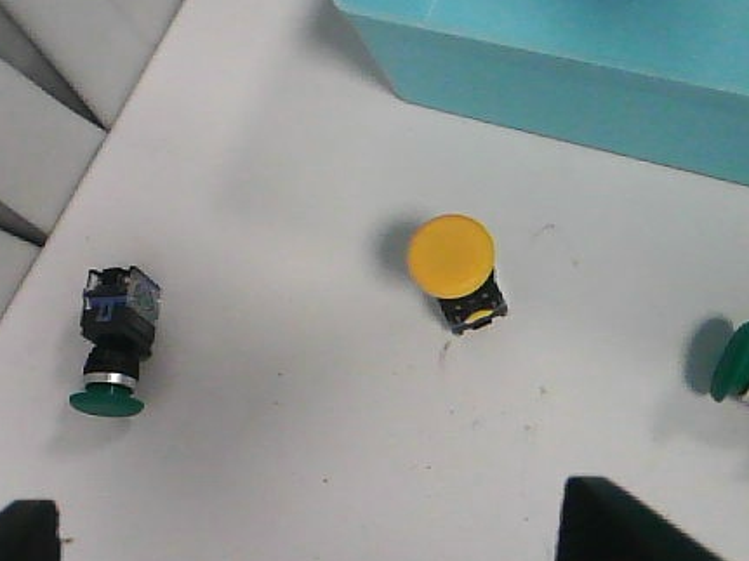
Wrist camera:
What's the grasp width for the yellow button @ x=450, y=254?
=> 0.037 m
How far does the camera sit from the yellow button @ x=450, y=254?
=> 0.371 m
